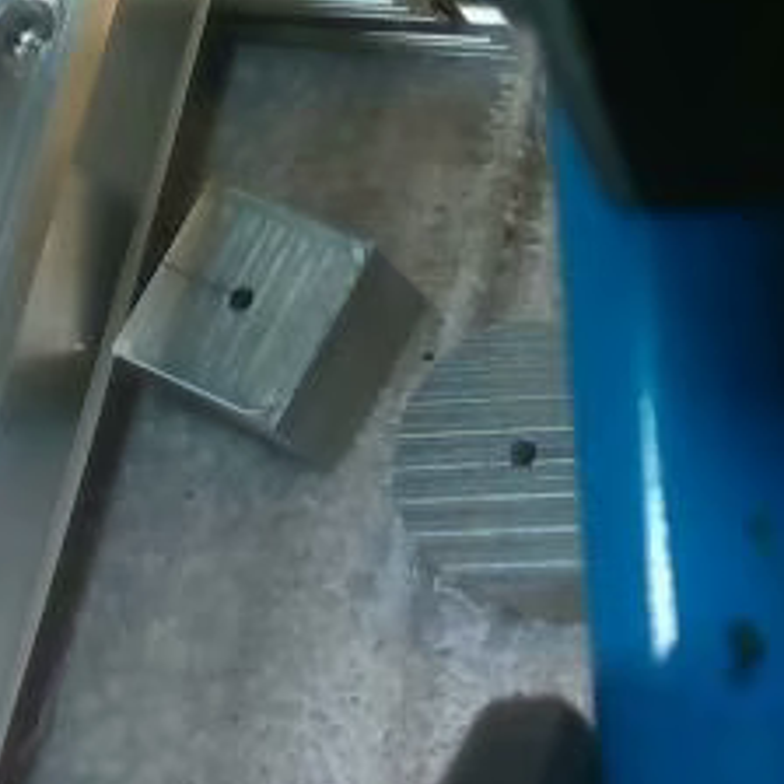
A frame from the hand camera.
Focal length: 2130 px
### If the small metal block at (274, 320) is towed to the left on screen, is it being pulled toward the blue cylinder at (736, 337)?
no

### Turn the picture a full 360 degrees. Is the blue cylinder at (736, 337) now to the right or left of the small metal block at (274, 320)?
right

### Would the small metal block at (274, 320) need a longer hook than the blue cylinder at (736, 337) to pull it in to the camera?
yes

